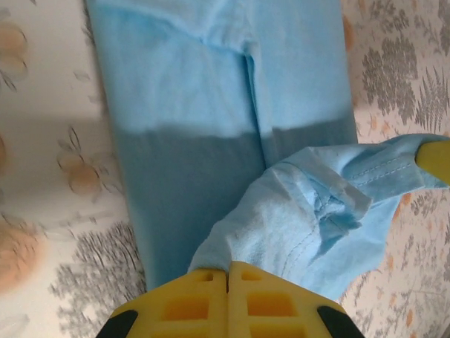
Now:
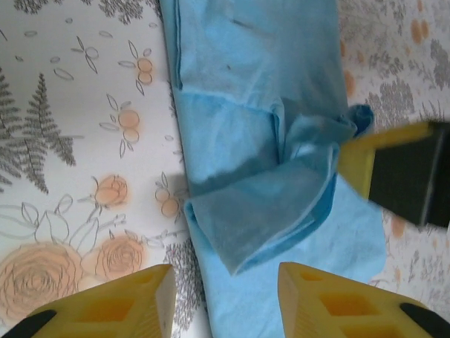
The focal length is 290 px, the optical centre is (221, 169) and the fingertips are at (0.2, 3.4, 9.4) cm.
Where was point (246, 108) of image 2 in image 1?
[205, 45]
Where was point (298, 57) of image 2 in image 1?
out of view
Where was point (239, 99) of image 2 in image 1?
[194, 27]
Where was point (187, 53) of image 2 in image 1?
out of view
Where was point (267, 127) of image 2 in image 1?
[237, 74]
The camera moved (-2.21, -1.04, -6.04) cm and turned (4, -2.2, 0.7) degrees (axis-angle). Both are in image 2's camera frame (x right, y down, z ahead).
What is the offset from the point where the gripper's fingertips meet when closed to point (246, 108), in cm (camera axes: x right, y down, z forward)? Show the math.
Match in image 1: (205, 45)
Lens distortion: small
With the camera's turn undone = (205, 45) rotated by (-4, 2.2, -0.7) degrees = (215, 69)
Shift in y = 69 - 108 = -39 px
Pixels from centre = 69 - 169 = -100 px
Depth = (focal length × move down - pixels from centre × move ahead) / shift = (290 × (-1.04) - (-100) × (-6.04)) / (-39) = (-301.6 - 604) / (-39) = -905.6 / (-39) = 23.2 cm
Right of the camera = (x - centre x) × depth / focal length = (246 - 221) × 23.2 / 290 = 2.0 cm
Down from the camera = (y - centre y) × depth / focal length = (108 - 169) × 23.2 / 290 = -4.9 cm
From the fingertips = (right, down, depth) - fingertips = (2.0, -4.9, 23.2) - (0.2, 3.4, 9.4) = (1.8, -8.3, 13.8) cm
If I closed now, would that point be between the fingertips? no
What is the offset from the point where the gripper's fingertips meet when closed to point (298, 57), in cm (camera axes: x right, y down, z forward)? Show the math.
Match in image 1: out of view, so can't triangulate
Depth ≈ 25.8 cm
Right of the camera = (x - centre x) × depth / focal length = (298 - 221) × 25.8 / 290 = 6.9 cm
Down from the camera = (y - centre y) × depth / focal length = (57 - 169) × 25.8 / 290 = -10.0 cm
From the fingertips = (right, down, depth) - fingertips = (6.9, -10.0, 25.8) - (0.2, 3.4, 9.4) = (6.7, -13.4, 16.4) cm
If I closed now, would that point be between the fingertips? no
